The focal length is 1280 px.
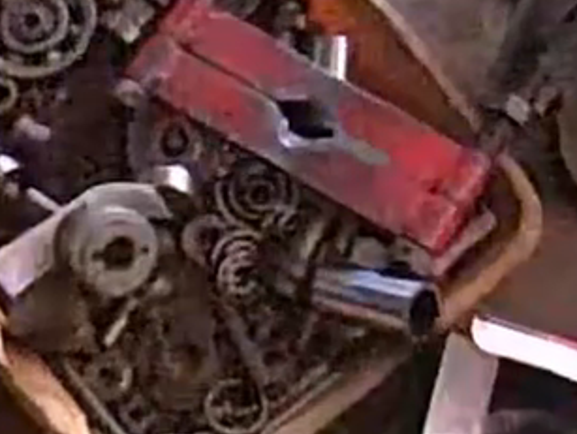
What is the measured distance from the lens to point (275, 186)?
0.698m

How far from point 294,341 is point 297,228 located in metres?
0.061

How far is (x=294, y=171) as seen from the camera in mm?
686

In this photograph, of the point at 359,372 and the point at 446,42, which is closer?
the point at 359,372

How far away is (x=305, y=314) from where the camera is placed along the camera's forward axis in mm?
693

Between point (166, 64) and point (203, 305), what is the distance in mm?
133

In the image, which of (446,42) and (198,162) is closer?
(198,162)

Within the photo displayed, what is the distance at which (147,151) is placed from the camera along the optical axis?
706 mm

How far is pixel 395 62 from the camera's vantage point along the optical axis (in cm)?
71.7

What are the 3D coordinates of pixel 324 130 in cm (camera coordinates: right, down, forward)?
(1.9, -4.7, 69.2)

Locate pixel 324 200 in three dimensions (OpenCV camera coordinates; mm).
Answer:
(19, -9, 690)

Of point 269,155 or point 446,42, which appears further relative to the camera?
point 446,42

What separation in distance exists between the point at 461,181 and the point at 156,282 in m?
0.175

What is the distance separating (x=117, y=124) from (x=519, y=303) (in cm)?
25.6

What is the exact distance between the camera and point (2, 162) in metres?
0.702

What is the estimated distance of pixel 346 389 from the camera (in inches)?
27.05

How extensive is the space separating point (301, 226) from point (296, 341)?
62 millimetres

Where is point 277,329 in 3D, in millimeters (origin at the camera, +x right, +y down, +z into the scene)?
(-6, 61, 695)

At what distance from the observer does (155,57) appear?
27.81 inches

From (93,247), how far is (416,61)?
8.10 inches

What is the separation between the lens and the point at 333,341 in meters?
0.691
